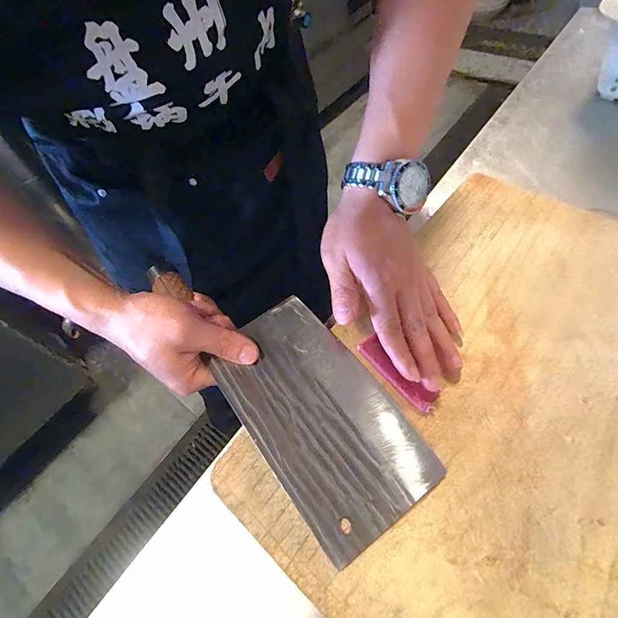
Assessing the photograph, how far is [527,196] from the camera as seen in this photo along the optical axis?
0.363 m

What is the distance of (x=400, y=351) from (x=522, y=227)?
19.2 cm

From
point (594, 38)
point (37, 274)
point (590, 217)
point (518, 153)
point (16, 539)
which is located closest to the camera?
point (37, 274)

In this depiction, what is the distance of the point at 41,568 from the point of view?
1.026 m

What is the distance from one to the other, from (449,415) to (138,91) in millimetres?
325

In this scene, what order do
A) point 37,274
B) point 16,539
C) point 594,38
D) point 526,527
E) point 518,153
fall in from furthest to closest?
1. point 16,539
2. point 594,38
3. point 518,153
4. point 37,274
5. point 526,527

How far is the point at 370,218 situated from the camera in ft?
0.964

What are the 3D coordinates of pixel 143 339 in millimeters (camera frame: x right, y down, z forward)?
(-124, 23, 269)

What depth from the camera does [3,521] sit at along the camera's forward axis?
3.676ft

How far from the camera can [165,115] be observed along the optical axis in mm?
296

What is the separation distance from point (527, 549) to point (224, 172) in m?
0.437

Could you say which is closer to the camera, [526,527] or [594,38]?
[526,527]

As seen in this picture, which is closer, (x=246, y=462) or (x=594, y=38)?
(x=246, y=462)

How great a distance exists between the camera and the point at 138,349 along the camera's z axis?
0.271 m

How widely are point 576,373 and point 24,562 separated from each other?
1453mm

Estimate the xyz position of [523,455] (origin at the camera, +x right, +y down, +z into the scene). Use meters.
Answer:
(0.152, 0.104, 0.254)

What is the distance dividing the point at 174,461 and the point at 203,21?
1.108m

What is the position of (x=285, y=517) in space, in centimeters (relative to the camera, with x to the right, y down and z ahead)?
(-1.6, 14.1, 24.2)

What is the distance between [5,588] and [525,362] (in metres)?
1.461

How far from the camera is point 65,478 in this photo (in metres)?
1.123

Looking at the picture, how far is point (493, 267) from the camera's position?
13.15 inches

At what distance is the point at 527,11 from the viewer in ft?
6.689

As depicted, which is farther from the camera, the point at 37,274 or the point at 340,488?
the point at 37,274
